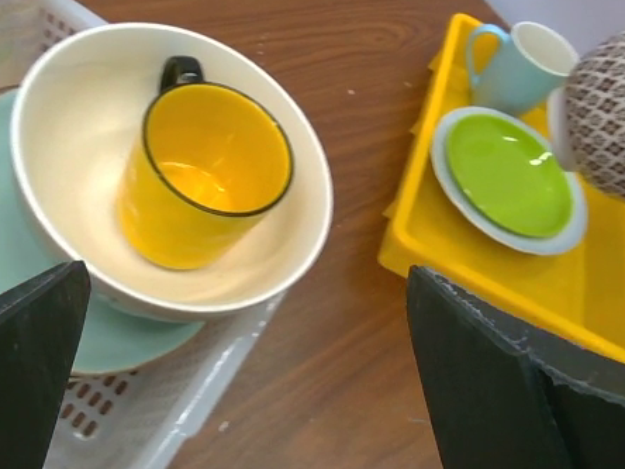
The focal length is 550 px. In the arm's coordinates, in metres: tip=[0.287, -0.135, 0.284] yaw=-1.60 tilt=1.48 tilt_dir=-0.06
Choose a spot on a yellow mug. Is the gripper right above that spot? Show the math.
Yellow mug: pixel (211, 161)
Spot straight below the gripper: (163, 422)
Gap right in the image ≈ 0.012 m
Gap up in the image ≈ 0.162 m
Image right, in the arm's axes = (cos(yaw), sin(yaw)) = (cos(-1.60), sin(-1.60)) = (-0.029, -1.000)
Image up, in the arm's axes = (-sin(yaw), cos(yaw)) = (1.000, -0.029)
Move = gap right × image right + gap up × image up = 0.012 × (-0.029, -1.000) + 0.162 × (1.000, -0.029) = (0.162, -0.017) m
New position = tip + move = (0.287, -0.135) + (0.162, -0.017) = (0.449, -0.152) m
Length of the move = √(0.162² + (-0.017)²) = 0.163 m
Lined up (within 0.02 m)? 0.163 ≥ 0.02, so no
